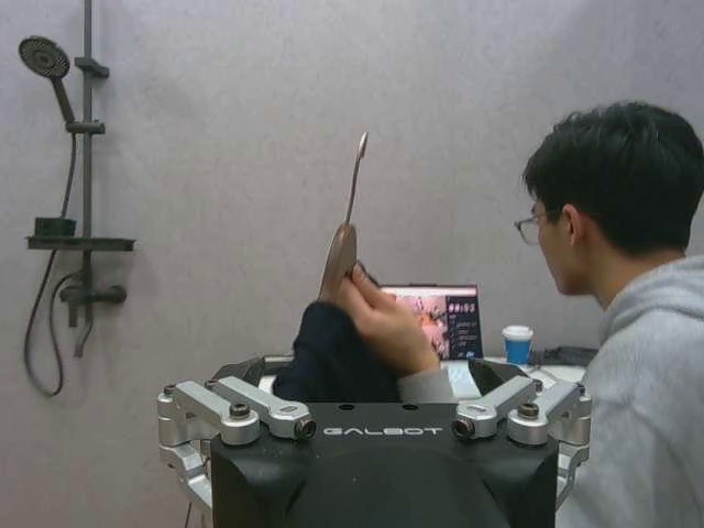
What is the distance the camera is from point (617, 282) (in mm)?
567

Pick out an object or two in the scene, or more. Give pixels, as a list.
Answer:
- wooden hanger [343, 248]

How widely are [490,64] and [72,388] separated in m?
1.769

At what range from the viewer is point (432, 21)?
56.77 inches

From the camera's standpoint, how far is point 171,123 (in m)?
1.399

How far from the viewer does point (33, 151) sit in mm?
1373

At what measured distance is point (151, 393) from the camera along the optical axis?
1.402m

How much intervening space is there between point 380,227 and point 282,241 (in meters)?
0.331

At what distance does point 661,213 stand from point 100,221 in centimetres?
147.6

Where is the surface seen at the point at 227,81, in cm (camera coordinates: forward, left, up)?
(140.6, 39.5, 60.8)

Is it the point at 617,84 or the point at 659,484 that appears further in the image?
the point at 617,84

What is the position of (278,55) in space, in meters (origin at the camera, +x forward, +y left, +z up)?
(1.414, 0.227, 0.699)

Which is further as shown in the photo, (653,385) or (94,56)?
(94,56)

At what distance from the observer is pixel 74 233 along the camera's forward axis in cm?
135.4

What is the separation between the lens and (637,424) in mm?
387

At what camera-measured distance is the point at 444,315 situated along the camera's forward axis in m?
1.287

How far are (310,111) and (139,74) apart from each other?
567mm
